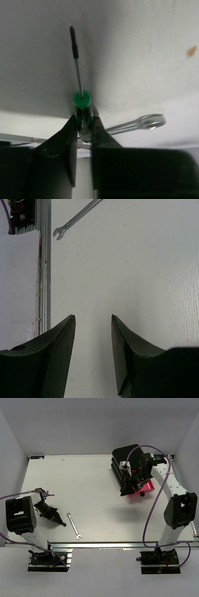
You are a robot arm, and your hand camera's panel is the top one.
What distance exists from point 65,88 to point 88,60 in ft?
0.096

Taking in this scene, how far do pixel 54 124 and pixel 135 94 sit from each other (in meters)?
0.098

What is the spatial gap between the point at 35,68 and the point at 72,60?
0.058 ft

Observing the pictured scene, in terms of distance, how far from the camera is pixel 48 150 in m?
0.079

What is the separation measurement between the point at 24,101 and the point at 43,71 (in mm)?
42

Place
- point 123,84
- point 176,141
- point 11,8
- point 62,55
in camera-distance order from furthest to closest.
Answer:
point 176,141 > point 123,84 > point 62,55 > point 11,8

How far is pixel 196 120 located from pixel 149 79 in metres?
0.144

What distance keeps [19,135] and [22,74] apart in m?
0.168

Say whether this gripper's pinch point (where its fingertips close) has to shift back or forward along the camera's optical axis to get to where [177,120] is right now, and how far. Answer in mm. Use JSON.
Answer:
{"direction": "forward", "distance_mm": 39}

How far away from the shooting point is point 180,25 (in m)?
0.055

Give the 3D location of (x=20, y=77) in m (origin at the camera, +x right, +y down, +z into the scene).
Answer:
(-0.038, -0.011, 0.077)

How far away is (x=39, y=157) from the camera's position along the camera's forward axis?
0.211ft

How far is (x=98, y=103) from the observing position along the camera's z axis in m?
0.117

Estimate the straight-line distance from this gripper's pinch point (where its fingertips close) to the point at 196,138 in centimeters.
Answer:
32.7

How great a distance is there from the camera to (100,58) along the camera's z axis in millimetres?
68

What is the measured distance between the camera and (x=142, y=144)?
0.410 m

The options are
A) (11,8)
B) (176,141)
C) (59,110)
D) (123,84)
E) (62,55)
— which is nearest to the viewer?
(11,8)

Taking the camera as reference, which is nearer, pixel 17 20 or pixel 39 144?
pixel 17 20

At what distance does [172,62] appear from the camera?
0.240 ft

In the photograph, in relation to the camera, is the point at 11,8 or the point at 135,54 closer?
the point at 11,8

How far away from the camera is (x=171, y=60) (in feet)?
0.238

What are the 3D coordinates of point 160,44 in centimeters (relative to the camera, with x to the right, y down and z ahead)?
(2.3, -2.1, 6.3)

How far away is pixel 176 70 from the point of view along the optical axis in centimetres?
8.1

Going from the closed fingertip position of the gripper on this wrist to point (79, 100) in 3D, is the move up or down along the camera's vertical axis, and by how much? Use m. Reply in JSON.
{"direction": "up", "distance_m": 0.018}

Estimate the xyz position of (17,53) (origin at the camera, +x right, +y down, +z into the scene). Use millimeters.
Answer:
(-31, -18, 61)

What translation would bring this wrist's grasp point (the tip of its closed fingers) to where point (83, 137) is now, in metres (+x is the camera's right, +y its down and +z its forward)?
(-0.003, 0.018, 0.003)

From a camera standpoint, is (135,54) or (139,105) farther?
(139,105)
